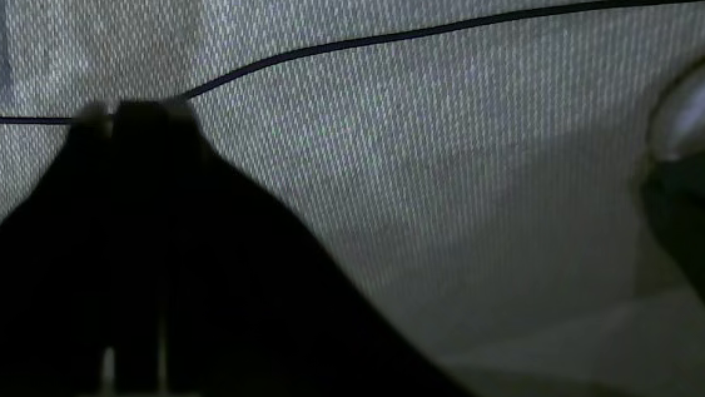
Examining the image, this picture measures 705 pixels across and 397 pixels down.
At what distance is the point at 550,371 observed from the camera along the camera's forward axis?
1.11m

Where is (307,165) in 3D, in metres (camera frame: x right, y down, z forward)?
(-0.052, -0.036, 0.765)

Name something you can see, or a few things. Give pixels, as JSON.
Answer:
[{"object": "black cable", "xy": [452, 28]}]

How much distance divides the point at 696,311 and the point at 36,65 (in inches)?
36.16

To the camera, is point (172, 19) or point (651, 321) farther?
point (651, 321)

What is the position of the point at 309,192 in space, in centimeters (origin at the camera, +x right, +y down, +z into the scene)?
(-5.1, -0.7, 79.1)

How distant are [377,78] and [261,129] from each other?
0.420 feet

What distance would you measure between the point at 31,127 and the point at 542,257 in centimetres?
63.8

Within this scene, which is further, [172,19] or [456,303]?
[456,303]

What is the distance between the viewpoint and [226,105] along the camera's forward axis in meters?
0.69

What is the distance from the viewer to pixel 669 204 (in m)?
0.84

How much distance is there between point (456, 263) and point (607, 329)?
11.16 inches

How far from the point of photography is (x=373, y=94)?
0.72 metres

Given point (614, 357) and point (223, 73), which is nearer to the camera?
point (223, 73)

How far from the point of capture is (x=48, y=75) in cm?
62.6

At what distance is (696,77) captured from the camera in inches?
30.07

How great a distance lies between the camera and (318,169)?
0.77 meters

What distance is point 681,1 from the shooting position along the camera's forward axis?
2.346 feet
